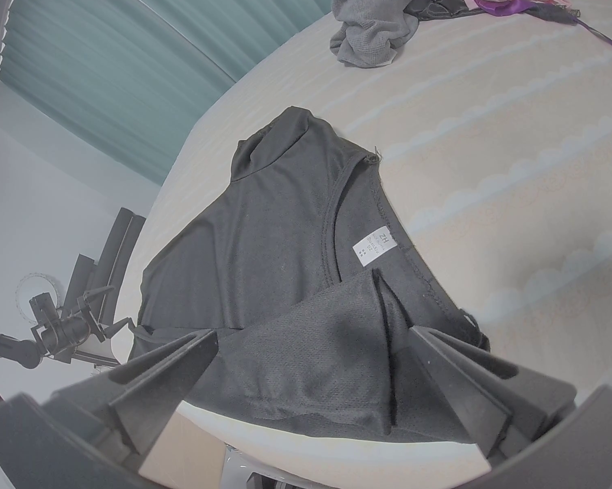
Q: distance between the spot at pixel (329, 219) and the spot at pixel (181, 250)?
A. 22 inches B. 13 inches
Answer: B. 13 inches
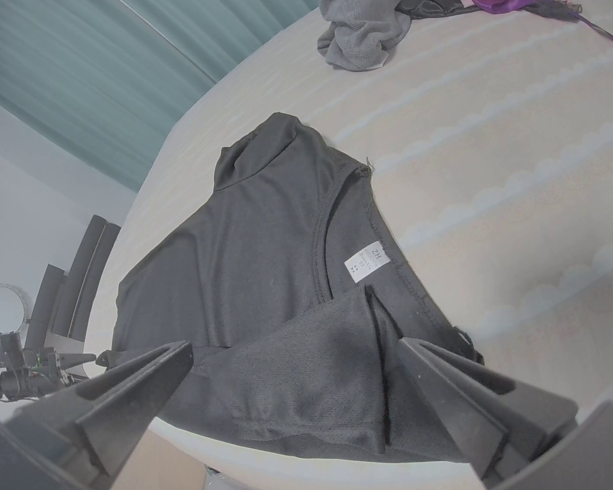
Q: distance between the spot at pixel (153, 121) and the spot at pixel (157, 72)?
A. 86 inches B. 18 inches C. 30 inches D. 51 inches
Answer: B. 18 inches
